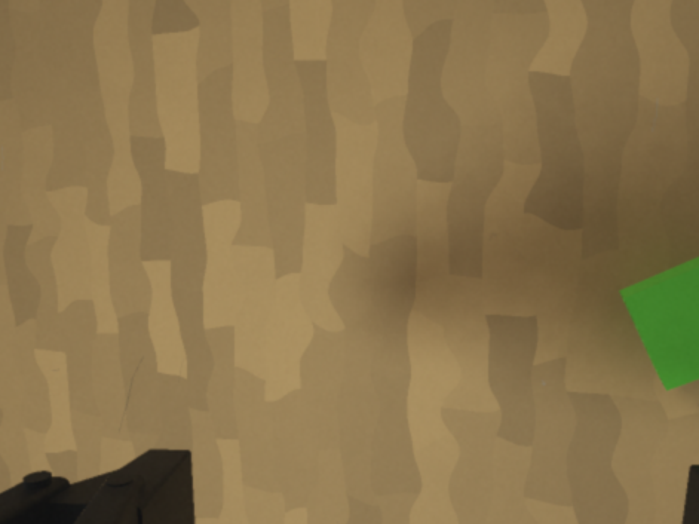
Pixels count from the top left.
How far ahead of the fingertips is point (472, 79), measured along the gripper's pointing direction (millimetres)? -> 93 mm
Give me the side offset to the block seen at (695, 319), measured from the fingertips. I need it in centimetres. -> Right: 7 cm
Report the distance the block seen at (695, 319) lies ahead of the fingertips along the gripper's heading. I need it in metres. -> 0.04 m
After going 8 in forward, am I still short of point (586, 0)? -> No
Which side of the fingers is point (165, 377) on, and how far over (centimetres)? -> Left: 11 cm
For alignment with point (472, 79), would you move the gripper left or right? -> Right
